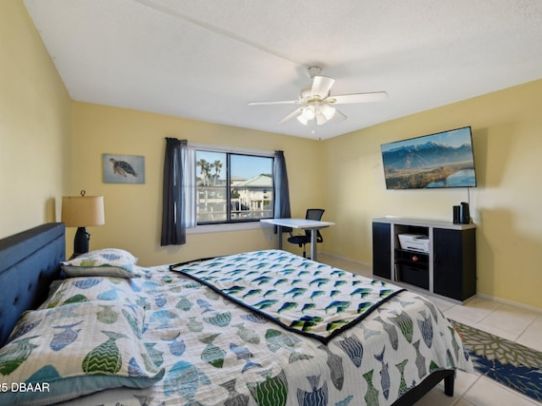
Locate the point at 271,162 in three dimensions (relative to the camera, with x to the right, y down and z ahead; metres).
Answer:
(0.01, -0.82, 5.01)

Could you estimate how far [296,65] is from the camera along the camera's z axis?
2365 mm

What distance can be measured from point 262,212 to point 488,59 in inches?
149

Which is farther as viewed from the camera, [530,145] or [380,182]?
[380,182]

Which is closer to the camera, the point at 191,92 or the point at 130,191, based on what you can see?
the point at 191,92

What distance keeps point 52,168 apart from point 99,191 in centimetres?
121

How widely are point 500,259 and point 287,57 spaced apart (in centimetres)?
339

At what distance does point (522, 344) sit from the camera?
2136mm

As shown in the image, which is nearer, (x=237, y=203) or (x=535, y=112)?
(x=535, y=112)

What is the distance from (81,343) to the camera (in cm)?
89

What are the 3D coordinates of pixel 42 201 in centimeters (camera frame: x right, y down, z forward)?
(-179, -2, 201)

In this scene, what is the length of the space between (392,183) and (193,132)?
3309 millimetres

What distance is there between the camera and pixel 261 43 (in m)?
2.05

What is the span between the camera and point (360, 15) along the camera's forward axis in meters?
1.72

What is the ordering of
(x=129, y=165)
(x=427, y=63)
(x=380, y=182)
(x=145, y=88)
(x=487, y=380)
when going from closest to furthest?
(x=487, y=380)
(x=427, y=63)
(x=145, y=88)
(x=129, y=165)
(x=380, y=182)

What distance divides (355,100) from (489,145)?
198cm

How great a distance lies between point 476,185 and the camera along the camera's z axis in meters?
3.12

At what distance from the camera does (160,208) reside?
3.86m

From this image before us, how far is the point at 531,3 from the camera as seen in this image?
160 cm

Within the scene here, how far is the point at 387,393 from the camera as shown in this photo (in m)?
1.20

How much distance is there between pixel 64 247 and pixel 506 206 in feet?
15.2

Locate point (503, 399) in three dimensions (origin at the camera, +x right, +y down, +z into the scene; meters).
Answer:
(1.52, 1.28, 1.59)

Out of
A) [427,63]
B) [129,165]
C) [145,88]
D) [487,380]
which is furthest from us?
[129,165]
